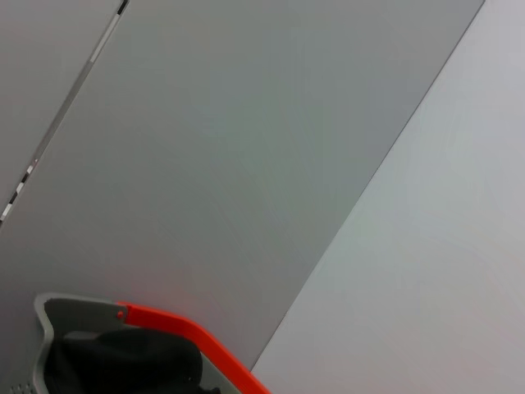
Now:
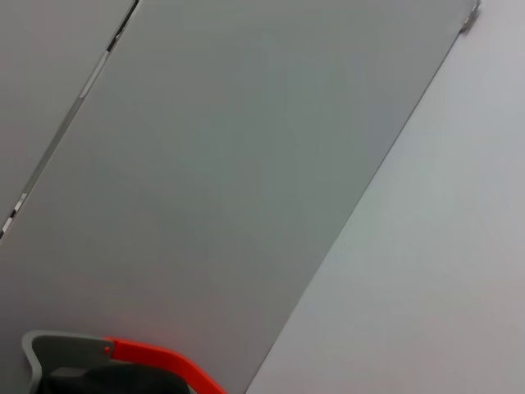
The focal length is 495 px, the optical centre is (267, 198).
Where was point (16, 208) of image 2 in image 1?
[29, 171]
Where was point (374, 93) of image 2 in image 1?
[396, 57]
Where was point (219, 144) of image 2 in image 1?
[234, 108]
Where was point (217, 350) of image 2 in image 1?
[230, 318]
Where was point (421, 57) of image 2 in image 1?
[447, 20]
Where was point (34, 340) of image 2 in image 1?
[46, 302]
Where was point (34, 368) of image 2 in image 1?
[46, 330]
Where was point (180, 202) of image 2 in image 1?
[193, 168]
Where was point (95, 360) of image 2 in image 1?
[108, 324]
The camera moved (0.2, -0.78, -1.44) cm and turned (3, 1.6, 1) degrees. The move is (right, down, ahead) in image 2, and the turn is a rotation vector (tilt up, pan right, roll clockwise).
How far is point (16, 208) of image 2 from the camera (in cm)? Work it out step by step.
Match in image 1: (29, 171)
Lens distortion: small
With the camera's turn undone = (29, 171) rotated by (-3, -1.6, -1) degrees = (12, 201)
Parallax in y = 201 - 208 = -7 px, too small to triangulate
Estimated depth ≈ 53.9 cm
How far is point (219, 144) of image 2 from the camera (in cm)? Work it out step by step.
Match in image 1: (234, 108)
Lens distortion: small
With the camera's turn undone = (234, 108) rotated by (-3, -1.6, -1) degrees = (219, 135)
Parallax in y = 135 - 144 = -9 px, too small to triangulate
Estimated depth ≈ 61.8 cm
